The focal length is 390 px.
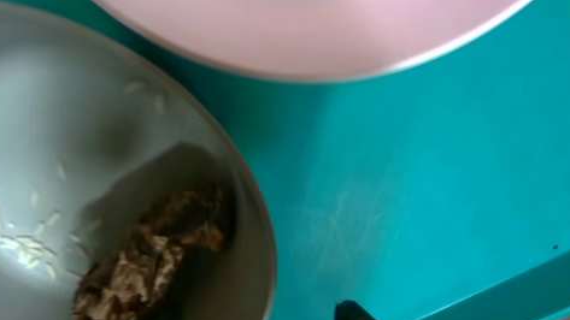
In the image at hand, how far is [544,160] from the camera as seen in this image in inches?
5.59

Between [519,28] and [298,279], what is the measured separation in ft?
0.37

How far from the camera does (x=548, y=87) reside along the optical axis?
0.432 ft

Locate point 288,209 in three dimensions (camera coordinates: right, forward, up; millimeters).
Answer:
(1, 141, -18)

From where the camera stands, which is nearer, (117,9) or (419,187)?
(117,9)

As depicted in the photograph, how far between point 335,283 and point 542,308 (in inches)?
3.15

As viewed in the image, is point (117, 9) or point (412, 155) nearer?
point (117, 9)

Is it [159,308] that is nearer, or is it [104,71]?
[159,308]

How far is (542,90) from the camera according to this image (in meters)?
0.13

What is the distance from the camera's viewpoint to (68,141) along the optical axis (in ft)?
0.39

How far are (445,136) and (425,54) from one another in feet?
0.23

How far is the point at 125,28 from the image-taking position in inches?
4.39

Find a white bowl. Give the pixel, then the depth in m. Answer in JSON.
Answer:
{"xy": [6, 166], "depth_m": 0.119}

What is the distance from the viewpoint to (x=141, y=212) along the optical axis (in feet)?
0.42

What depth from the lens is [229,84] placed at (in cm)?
12.2

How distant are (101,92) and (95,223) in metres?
0.05

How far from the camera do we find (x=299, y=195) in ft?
0.46

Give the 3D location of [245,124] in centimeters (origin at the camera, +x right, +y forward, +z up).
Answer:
(-1.3, 12.7, 1.1)
